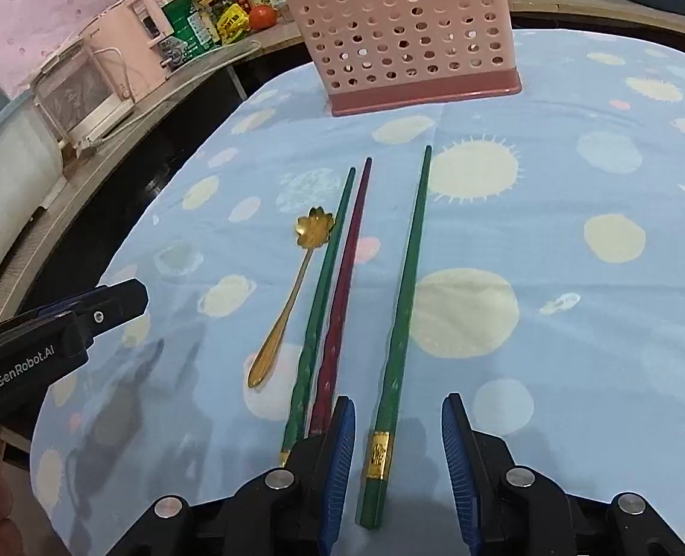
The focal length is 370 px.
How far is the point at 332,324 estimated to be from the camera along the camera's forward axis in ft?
0.610

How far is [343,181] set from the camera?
0.267 metres

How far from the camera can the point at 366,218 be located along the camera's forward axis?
0.231m

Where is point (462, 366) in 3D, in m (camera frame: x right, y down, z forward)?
(0.050, 0.037, 0.149)

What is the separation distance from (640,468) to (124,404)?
289 mm

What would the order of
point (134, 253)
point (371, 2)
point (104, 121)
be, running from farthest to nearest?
point (104, 121) → point (134, 253) → point (371, 2)

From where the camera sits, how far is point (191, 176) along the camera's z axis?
39.5 cm

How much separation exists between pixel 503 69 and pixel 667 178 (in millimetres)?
170

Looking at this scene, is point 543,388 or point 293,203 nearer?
point 543,388

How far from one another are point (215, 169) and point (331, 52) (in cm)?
17.0

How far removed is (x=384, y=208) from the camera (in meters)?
0.231

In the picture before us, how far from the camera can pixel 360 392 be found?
15.9 cm

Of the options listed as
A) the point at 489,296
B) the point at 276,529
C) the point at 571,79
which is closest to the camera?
the point at 276,529

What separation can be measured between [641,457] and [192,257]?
0.308 m

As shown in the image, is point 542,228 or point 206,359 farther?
point 206,359

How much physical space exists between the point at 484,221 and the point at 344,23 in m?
0.220

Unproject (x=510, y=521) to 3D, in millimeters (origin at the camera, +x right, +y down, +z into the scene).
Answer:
(33, 50, 59)

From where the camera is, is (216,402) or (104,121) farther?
(104,121)

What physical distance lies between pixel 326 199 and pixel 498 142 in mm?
128

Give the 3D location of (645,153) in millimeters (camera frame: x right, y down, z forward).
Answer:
(198, -93, 181)

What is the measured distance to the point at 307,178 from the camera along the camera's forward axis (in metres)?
0.288

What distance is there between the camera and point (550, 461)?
0.110m

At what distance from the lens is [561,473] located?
10.5cm
